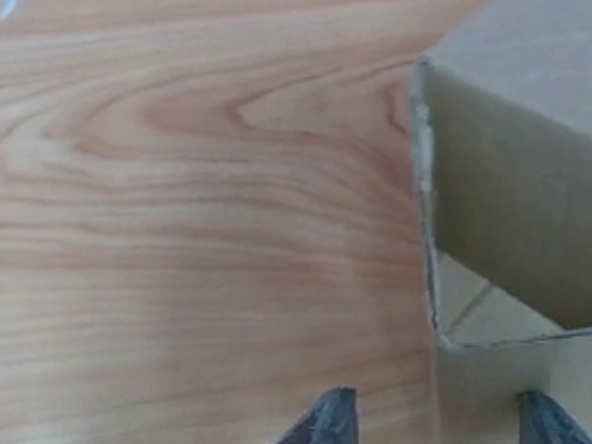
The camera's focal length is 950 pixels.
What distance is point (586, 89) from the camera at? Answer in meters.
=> It's 0.144 m away.
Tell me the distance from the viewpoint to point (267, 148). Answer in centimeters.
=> Its depth is about 24.2 cm.
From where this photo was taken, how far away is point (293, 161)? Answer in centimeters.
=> Looks like 24.2 cm.
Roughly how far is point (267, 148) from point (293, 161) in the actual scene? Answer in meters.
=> approx 0.007 m
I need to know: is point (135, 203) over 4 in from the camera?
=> Yes
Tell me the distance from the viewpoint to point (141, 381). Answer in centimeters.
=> About 21.7 cm.
